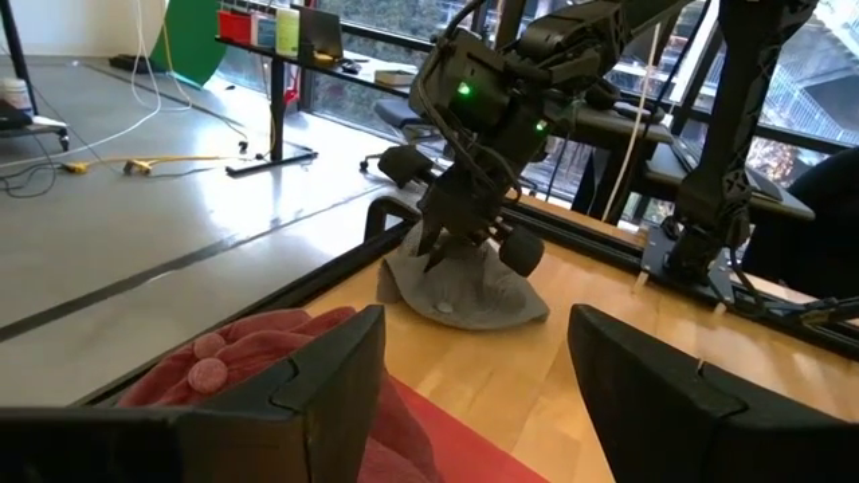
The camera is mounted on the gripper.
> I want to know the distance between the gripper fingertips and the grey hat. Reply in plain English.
38.4 centimeters from the fingertips.
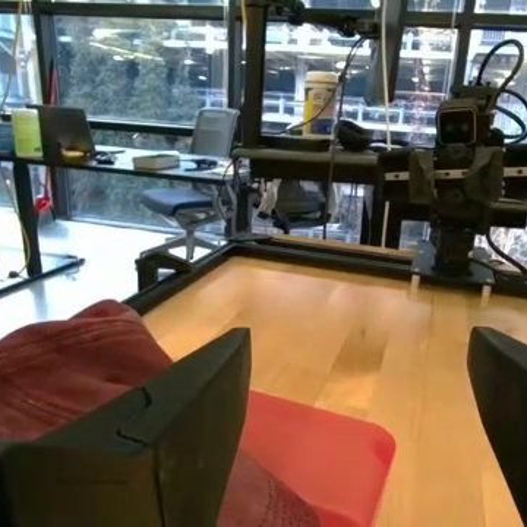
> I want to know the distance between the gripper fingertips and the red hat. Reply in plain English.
24.1 centimeters from the fingertips.
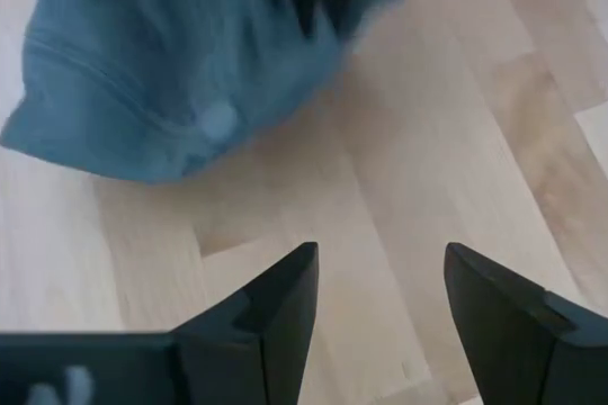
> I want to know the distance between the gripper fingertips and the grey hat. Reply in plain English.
13.3 centimeters from the fingertips.
